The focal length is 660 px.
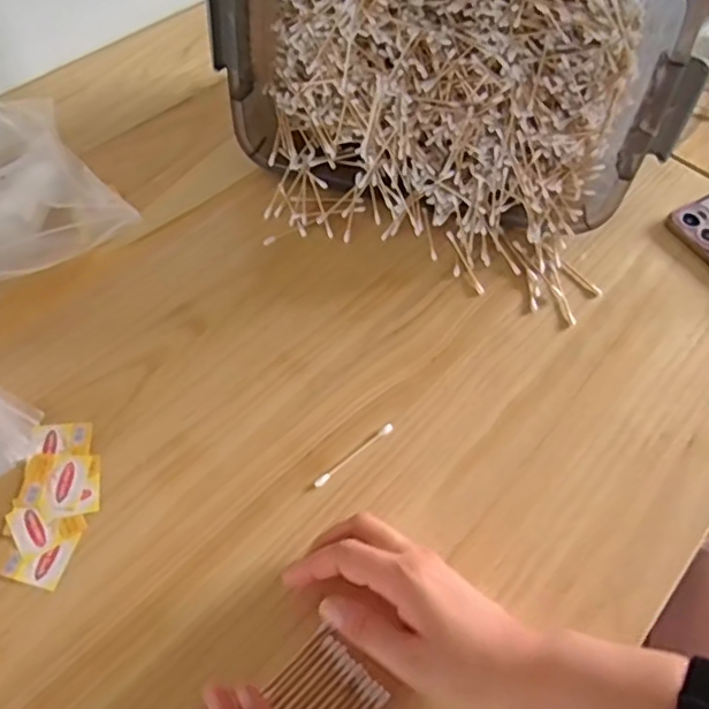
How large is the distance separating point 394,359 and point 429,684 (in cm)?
24.7

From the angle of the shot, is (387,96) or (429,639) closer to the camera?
(429,639)

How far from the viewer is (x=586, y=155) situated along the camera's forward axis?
0.600 m

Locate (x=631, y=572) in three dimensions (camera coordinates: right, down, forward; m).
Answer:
(0.192, 0.150, 0.471)

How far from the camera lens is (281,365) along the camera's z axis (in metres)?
0.539

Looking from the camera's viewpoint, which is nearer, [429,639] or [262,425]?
[429,639]

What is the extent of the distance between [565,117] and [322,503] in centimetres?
40.2

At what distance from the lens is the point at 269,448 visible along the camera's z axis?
0.503m

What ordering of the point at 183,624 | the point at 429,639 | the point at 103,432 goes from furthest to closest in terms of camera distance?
1. the point at 103,432
2. the point at 183,624
3. the point at 429,639

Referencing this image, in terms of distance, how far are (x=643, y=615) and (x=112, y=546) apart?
36.0 cm

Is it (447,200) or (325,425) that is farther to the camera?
(447,200)

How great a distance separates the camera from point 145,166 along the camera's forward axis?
66.6cm

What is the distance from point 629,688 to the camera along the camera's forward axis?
1.127 feet

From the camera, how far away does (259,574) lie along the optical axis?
0.454m

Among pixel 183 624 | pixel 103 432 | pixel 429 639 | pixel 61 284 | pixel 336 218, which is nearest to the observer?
pixel 429 639

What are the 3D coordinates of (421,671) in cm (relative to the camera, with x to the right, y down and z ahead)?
(3.7, 17.1, 37.6)

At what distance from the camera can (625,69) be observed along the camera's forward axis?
57.1 cm

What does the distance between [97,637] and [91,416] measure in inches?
6.15

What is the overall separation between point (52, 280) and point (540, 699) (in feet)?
1.554

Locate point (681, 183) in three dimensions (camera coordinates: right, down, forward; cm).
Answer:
(34.1, -17.8, 67.4)

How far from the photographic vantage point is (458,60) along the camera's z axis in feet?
1.914

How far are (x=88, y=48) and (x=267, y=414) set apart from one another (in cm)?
49.3

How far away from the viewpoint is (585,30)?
0.562m
